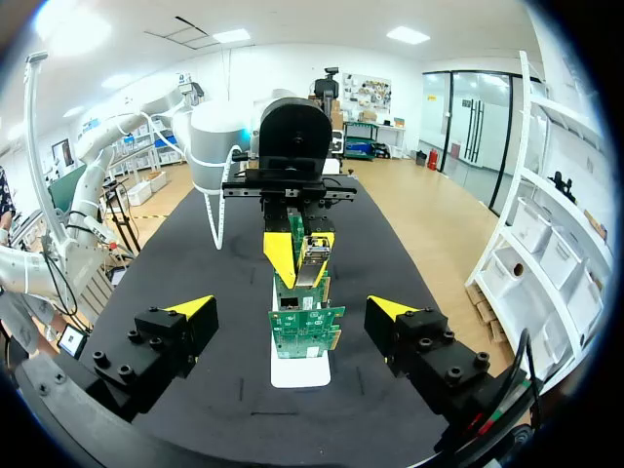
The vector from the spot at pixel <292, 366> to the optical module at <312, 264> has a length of 0.2 metres.
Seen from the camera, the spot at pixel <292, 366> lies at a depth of 0.2 metres.
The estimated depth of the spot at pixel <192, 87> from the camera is 3.3 metres.
